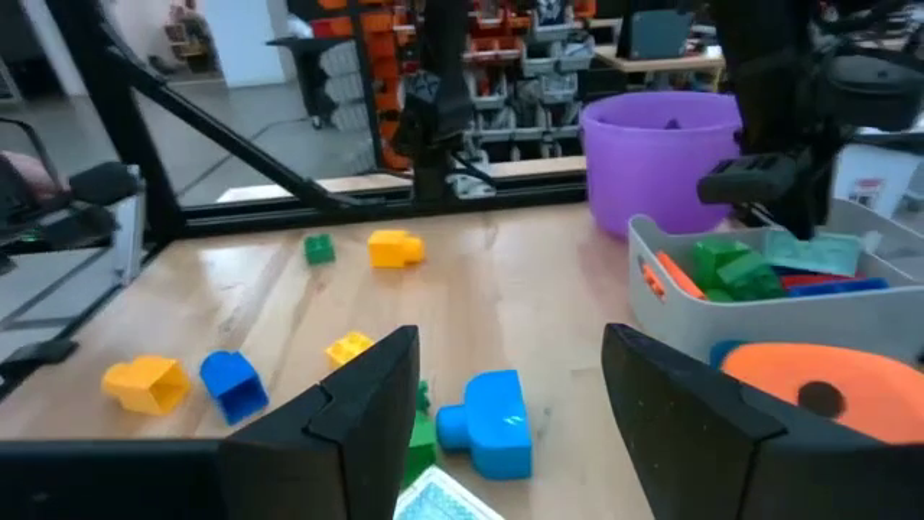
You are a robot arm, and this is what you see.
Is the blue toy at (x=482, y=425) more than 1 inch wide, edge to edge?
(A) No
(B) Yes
B
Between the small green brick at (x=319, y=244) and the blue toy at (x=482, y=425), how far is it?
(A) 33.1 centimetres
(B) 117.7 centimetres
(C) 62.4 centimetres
A
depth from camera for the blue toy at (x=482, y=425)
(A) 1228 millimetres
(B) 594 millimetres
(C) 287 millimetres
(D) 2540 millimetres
C
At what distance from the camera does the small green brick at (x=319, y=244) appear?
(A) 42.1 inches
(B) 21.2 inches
B
